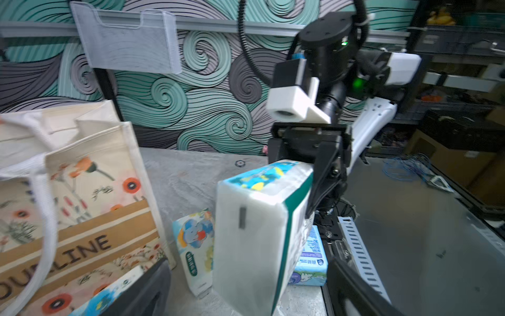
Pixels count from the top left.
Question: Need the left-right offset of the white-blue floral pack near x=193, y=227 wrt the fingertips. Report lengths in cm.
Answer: 12.0 centimeters to the left

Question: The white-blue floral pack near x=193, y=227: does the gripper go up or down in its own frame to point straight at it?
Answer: down

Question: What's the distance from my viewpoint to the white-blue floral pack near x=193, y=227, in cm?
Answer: 38.5 centimeters

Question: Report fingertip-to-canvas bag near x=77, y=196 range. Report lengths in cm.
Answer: 27.1 centimeters

